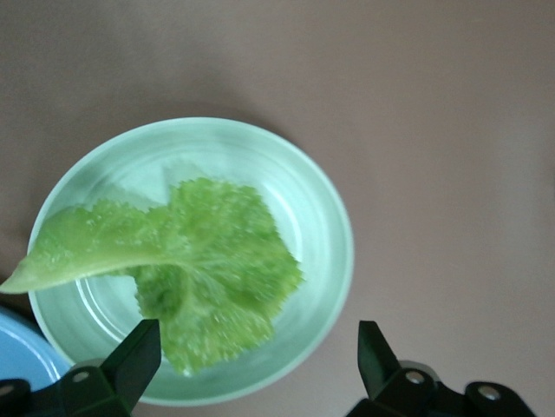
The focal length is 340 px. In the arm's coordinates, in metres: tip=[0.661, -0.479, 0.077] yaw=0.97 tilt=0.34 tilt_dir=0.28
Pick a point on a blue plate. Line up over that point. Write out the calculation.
Blue plate: at (28, 358)
Spot straight below the gripper: (238, 275)
Offset right in the image ≈ -0.136 m
Offset up in the image ≈ -0.041 m
Image right, in the arm's axes = (cos(yaw), sin(yaw)) = (cos(0.97), sin(0.97)) = (0.565, 0.825)
Image up, in the arm's axes = (-sin(yaw), cos(yaw)) = (-0.825, 0.565)
Move = offset right × image right + offset up × image up = -0.136 × (0.565, 0.825) + (-0.041) × (-0.825, 0.565) = (-0.043, -0.135) m
Target = tip + move = (0.661, -0.479) + (-0.043, -0.135) = (0.618, -0.614) m
Distance to move = √((-0.043)² + (-0.135)²) = 0.142 m
Lined up to begin with (within 0.02 m)? 0.142 ≥ 0.02, so no
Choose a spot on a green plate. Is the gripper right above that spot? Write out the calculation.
Green plate: at (85, 316)
Spot straight below the gripper: (238, 275)
Offset right in the image ≈ -0.098 m
Offset up in the image ≈ -0.016 m
Image right, in the arm's axes = (cos(yaw), sin(yaw)) = (cos(0.97), sin(0.97)) = (0.565, 0.825)
Image up, in the arm's axes = (-sin(yaw), cos(yaw)) = (-0.825, 0.565)
Move = offset right × image right + offset up × image up = -0.098 × (0.565, 0.825) + (-0.016) × (-0.825, 0.565) = (-0.042, -0.090) m
Target = tip + move = (0.661, -0.479) + (-0.042, -0.090) = (0.619, -0.569) m
Distance to move = √((-0.042)² + (-0.090)²) = 0.099 m
Lined up (within 0.02 m)? 0.099 ≥ 0.02, so no
